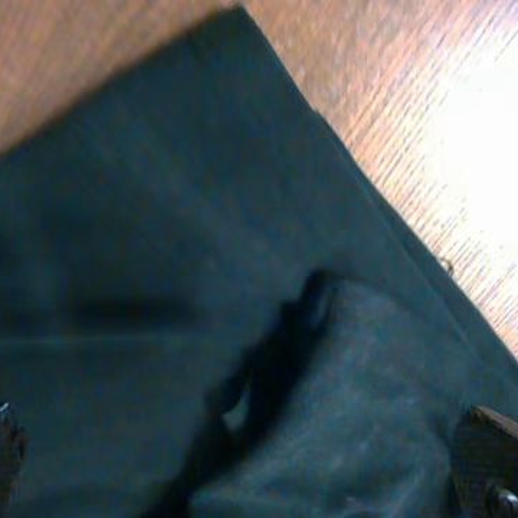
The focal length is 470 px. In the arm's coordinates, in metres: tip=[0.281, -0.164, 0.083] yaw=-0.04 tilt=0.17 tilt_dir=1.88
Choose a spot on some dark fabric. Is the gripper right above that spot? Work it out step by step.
Dark fabric: pixel (78, 295)
Where the gripper would land: (250, 284)
Error right in the image ≈ -0.070 m
Error up in the image ≈ -0.007 m
Image right, in the arm's axes = (cos(yaw), sin(yaw)) = (cos(-0.04), sin(-0.04)) = (0.999, -0.040)
Image up, in the arm's axes = (-sin(yaw), cos(yaw)) = (0.040, 0.999)
Move = error right × image right + error up × image up = -0.070 × (0.999, -0.040) + (-0.007) × (0.040, 0.999) = (-0.070, -0.004) m
Target = tip + move = (0.281, -0.164) + (-0.070, -0.004) = (0.211, -0.168) m
Distance to move = √((-0.070)² + (-0.004)²) = 0.070 m
Lined up (within 0.02 m)? 0.070 ≥ 0.02, so no
